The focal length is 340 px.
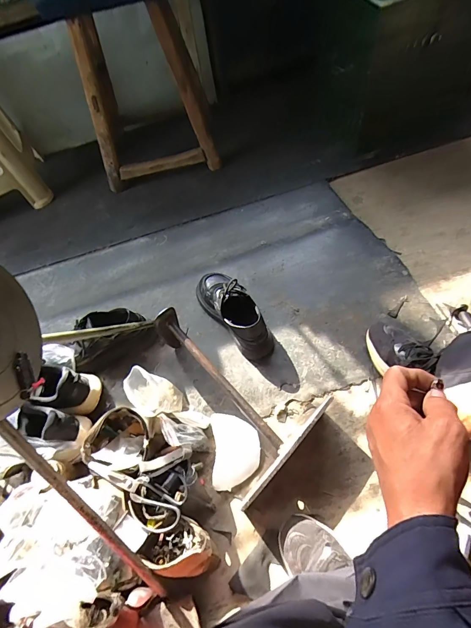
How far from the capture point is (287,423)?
682 mm

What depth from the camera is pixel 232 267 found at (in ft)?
2.825

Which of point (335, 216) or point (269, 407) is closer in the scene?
point (269, 407)

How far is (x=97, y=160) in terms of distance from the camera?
1038mm

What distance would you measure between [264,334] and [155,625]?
1.677 ft

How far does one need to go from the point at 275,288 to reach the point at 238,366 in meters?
0.211

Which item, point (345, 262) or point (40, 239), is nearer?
point (345, 262)

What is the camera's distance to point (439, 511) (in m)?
0.238

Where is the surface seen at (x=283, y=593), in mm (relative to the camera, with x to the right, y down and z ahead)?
(57, 331, 403)

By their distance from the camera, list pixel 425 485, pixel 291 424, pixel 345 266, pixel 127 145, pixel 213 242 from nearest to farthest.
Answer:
1. pixel 425 485
2. pixel 291 424
3. pixel 345 266
4. pixel 213 242
5. pixel 127 145

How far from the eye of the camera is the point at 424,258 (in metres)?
0.780

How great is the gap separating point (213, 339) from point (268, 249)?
28.1cm

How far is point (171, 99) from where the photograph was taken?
36.85 inches

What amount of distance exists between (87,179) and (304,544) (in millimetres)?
1063

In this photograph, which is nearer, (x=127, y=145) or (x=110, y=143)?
(x=110, y=143)

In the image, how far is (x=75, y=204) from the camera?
100.5 centimetres

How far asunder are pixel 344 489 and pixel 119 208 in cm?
90.6

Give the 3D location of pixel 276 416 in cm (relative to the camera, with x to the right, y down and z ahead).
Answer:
(8.3, 20.7, 68.9)

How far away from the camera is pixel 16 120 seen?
1071 millimetres

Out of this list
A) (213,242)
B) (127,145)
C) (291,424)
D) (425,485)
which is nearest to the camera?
(425,485)

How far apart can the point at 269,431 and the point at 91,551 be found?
1.084ft

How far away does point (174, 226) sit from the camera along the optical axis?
93.1 cm

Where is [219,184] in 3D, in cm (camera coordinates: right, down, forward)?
(-4.9, -39.2, 103.6)
